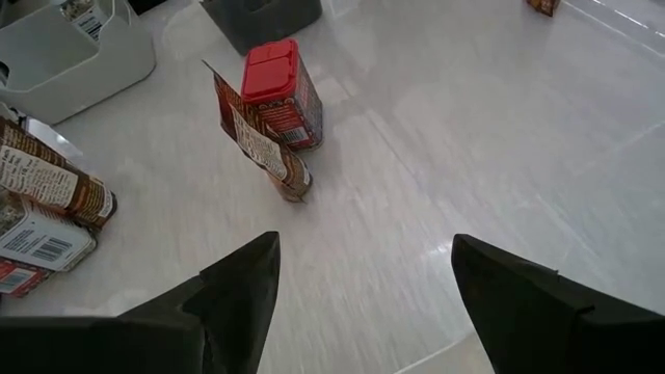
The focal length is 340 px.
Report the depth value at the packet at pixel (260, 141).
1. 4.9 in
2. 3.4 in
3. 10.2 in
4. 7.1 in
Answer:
3
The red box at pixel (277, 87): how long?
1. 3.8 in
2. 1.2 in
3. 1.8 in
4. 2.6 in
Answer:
1
